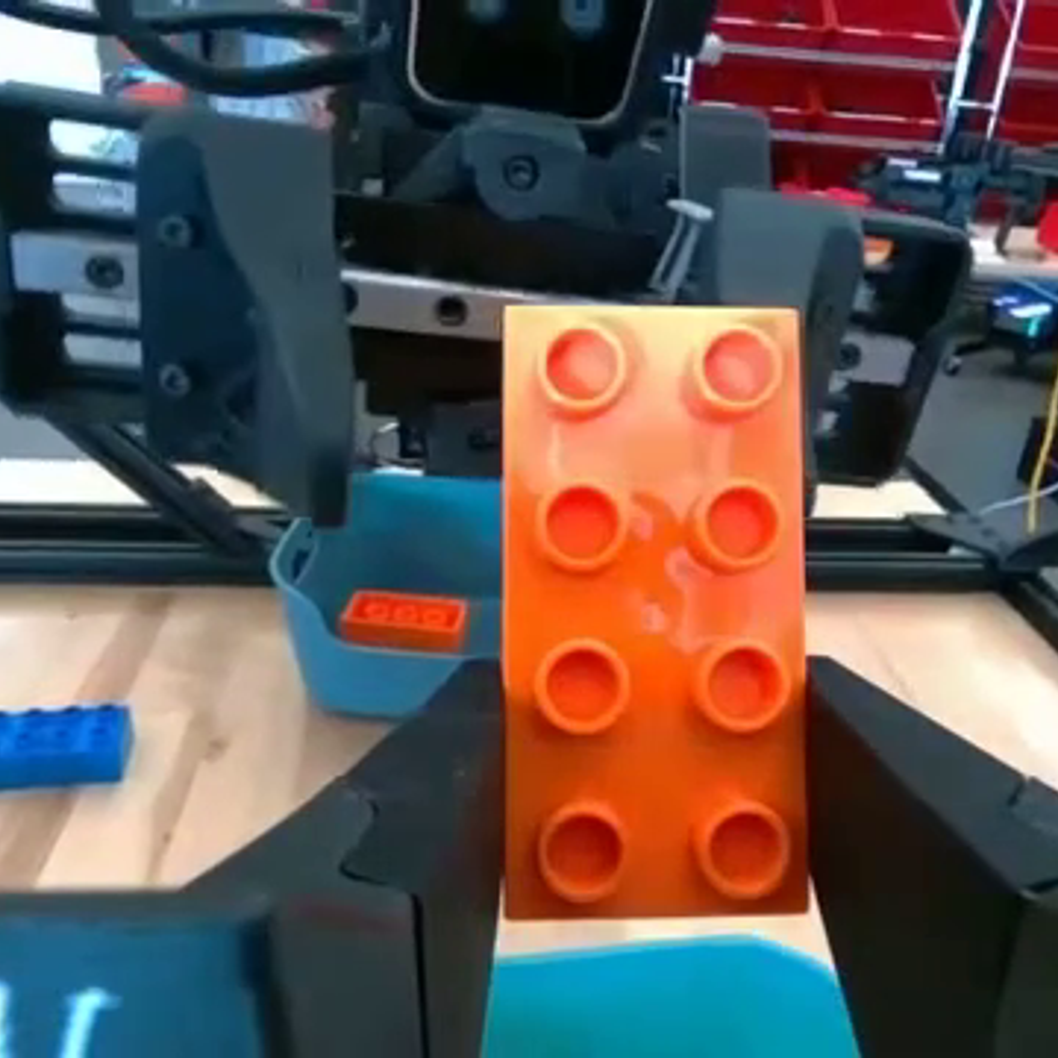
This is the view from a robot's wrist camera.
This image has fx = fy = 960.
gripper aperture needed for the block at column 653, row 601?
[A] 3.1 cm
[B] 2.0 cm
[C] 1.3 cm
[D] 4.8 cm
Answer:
A
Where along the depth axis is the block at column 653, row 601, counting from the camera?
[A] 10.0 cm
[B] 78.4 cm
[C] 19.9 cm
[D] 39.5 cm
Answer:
A
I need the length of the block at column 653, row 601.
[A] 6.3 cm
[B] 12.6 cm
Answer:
A
